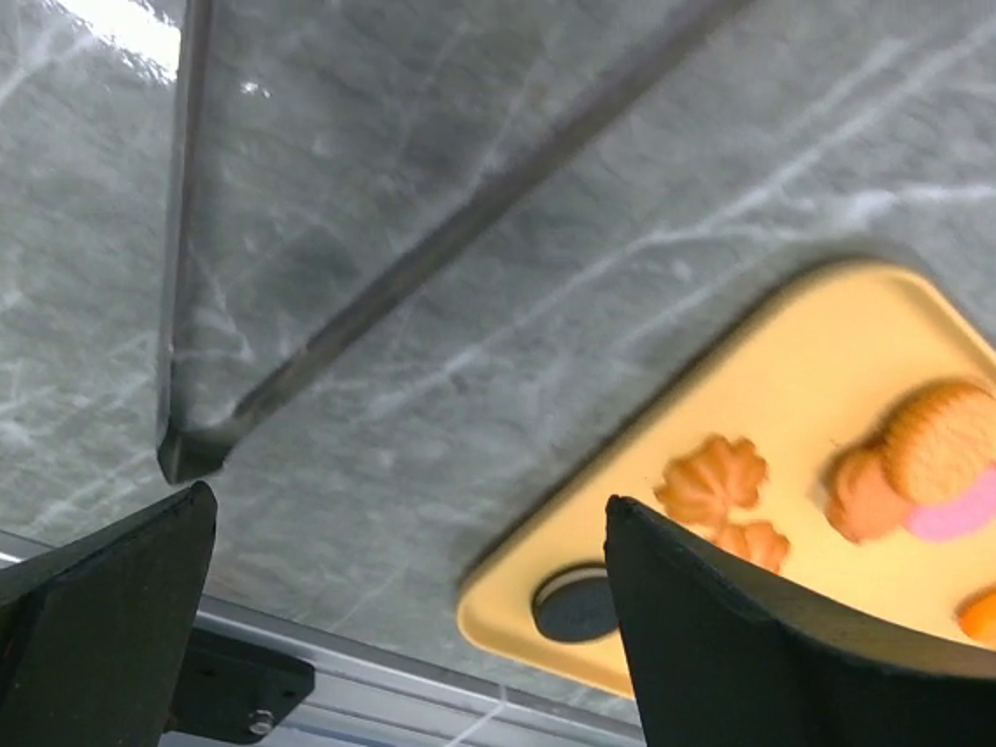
how far the yellow tray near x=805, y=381 from gripper fingers
Options: 17.2cm | 35.2cm
17.2cm
Advance the TCP 15cm along its approach direction: would it remain short of the orange cookie near x=940, y=437?
Options: Yes | No
No
Compute the lateral displacement of the orange cookie near x=940, y=437 from the center of the fingertips.
Options: right by 18.8cm | left by 18.8cm
right by 18.8cm
